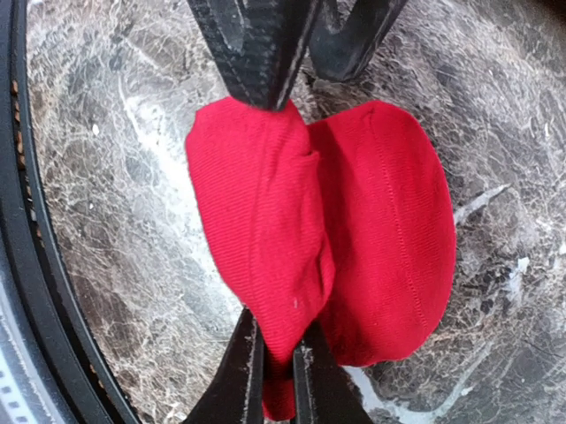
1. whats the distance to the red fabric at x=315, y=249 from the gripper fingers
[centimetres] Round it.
3 centimetres
